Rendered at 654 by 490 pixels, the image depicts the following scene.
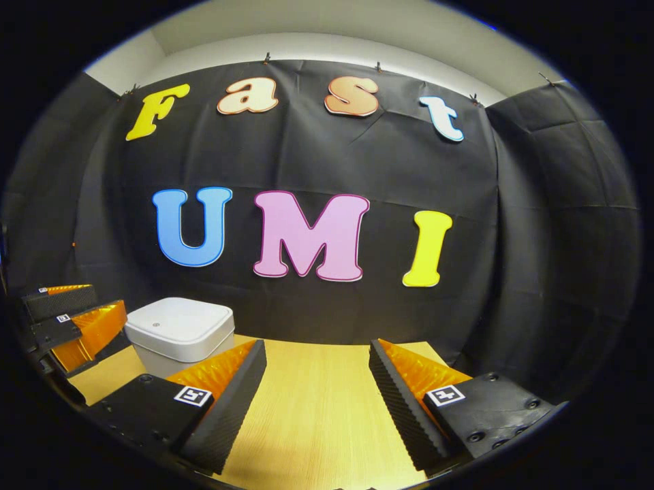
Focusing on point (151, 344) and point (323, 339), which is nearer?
point (151, 344)

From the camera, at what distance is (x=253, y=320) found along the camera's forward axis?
738mm

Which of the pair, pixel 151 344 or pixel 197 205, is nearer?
pixel 151 344

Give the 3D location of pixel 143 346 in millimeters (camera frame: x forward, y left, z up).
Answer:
(254, 343, -216)

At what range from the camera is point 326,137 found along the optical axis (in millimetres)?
649

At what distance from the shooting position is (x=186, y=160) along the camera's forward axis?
598 mm

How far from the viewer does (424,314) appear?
0.78 meters

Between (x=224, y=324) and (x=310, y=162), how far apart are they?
0.57 meters

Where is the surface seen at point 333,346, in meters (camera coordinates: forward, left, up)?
(0.766, -0.031, -0.451)

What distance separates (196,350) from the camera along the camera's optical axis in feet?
0.93

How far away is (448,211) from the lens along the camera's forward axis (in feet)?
2.36

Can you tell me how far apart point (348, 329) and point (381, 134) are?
0.83 m

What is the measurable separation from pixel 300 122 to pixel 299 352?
0.93 m

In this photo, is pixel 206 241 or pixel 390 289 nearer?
pixel 206 241

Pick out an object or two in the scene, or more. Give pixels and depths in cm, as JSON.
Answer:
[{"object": "desktop", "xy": [316, 408], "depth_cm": 40.1}]

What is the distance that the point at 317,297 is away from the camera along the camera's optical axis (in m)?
0.73

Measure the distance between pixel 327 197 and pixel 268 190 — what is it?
18.7cm

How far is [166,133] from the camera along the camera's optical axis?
533 millimetres
